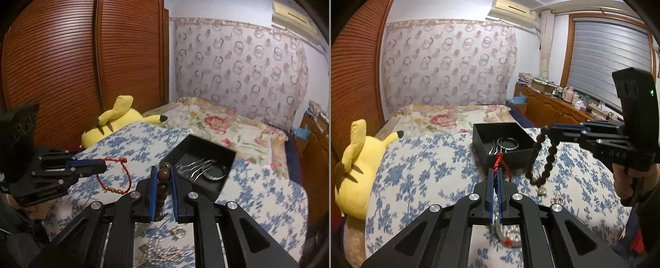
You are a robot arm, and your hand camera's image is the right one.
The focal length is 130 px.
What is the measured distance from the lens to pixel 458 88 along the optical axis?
1905mm

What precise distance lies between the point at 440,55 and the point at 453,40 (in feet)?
1.05

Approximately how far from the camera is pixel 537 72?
82.61 inches

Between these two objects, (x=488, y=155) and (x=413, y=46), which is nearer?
(x=488, y=155)

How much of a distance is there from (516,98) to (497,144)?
5.693 feet

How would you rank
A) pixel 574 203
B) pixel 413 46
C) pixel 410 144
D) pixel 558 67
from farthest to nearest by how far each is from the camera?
pixel 558 67 > pixel 413 46 > pixel 410 144 > pixel 574 203

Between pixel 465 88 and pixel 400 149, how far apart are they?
191.1 centimetres

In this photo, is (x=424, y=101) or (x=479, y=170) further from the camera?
(x=424, y=101)

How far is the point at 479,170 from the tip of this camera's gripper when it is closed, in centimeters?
14.9

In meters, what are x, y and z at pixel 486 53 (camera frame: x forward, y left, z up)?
(1.727, 0.149, 1.437)

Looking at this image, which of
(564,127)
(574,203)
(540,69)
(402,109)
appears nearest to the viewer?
(564,127)

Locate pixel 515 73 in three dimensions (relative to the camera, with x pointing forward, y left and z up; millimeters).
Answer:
(2139, -388, 1254)

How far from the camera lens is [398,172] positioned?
215 millimetres

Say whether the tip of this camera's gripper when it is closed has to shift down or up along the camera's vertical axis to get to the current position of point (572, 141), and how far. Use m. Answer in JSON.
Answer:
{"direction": "up", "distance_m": 0.033}

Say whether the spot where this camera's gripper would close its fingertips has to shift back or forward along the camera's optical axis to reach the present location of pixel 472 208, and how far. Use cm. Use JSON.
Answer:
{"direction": "back", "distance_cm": 5.9}

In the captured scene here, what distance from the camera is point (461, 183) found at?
23.4 centimetres

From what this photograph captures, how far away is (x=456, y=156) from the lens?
0.30 meters

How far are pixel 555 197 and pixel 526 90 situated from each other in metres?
2.06

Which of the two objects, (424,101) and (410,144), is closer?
(410,144)

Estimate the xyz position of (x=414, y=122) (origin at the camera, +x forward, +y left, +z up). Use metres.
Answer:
(0.934, 0.711, 0.153)

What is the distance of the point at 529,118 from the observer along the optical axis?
79.82 inches

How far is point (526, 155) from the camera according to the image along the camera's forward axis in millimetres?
269

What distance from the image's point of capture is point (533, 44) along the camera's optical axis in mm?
1872

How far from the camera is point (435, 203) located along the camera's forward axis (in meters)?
0.18

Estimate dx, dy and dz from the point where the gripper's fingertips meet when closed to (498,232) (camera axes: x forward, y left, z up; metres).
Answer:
(0.026, -0.004, -0.105)

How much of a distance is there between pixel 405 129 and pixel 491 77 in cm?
168.3

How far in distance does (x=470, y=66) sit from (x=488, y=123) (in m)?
1.88
